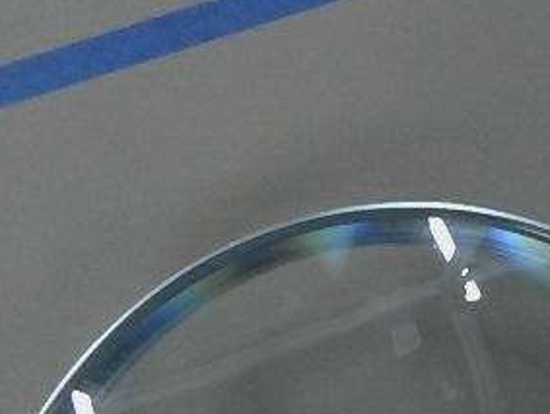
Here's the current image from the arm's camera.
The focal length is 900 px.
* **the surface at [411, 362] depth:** 21.0 centimeters
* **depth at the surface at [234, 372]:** 21.5 centimeters
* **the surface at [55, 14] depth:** 22.8 centimeters
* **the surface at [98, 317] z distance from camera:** 22.3 centimeters
